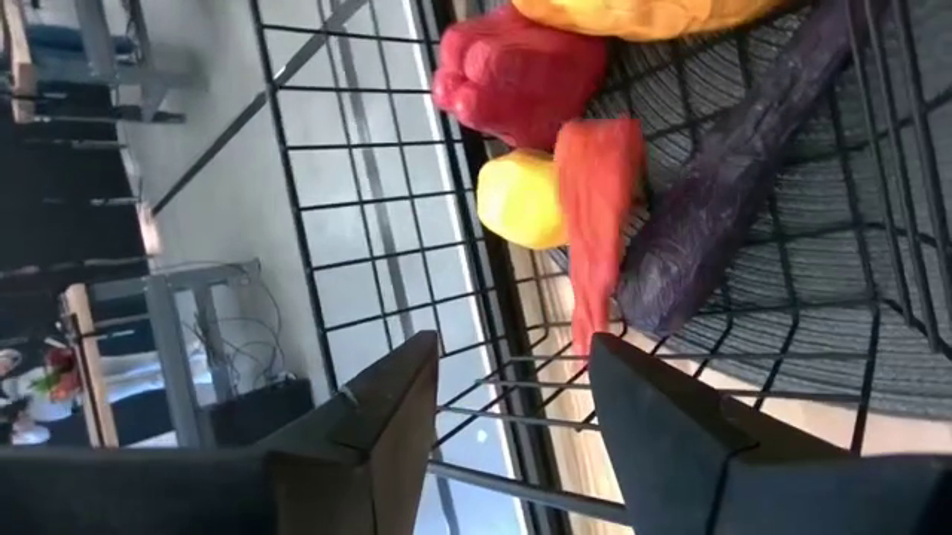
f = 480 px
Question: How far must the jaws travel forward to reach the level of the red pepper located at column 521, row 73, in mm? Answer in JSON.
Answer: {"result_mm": 119}

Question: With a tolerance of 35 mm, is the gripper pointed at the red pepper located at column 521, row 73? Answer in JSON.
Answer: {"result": false}

